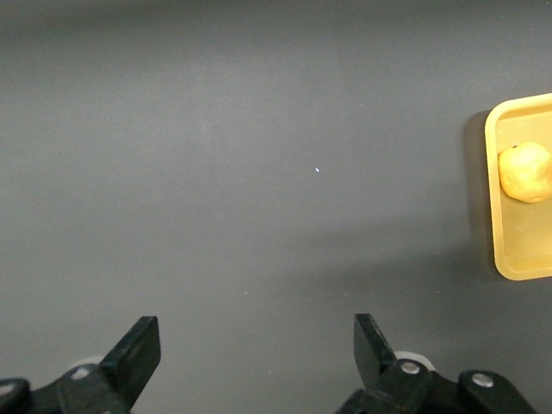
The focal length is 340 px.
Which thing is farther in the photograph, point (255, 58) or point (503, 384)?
point (255, 58)

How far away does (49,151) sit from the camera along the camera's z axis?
0.509 meters

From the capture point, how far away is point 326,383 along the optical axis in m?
0.541

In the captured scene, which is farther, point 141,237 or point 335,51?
point 141,237

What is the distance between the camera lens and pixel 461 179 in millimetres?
498

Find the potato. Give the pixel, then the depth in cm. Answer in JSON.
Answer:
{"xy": [526, 172], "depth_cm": 45.0}

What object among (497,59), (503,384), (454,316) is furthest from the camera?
(454,316)

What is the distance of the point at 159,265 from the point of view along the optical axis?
52.6 centimetres

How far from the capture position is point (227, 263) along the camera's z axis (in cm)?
52.3

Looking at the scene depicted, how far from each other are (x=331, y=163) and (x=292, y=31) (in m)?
0.198

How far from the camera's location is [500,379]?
0.096 meters

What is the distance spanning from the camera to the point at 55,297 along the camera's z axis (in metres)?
0.537

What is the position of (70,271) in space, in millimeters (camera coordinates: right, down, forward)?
(-334, 97, 531)

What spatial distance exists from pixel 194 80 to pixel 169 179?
0.499ft

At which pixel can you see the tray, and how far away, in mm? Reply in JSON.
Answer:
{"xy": [517, 251], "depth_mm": 503}

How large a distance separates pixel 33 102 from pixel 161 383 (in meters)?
0.486

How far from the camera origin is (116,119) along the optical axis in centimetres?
50.1

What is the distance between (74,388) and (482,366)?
0.613 meters

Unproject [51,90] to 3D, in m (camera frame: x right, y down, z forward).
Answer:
(-0.342, -0.181, 0.498)
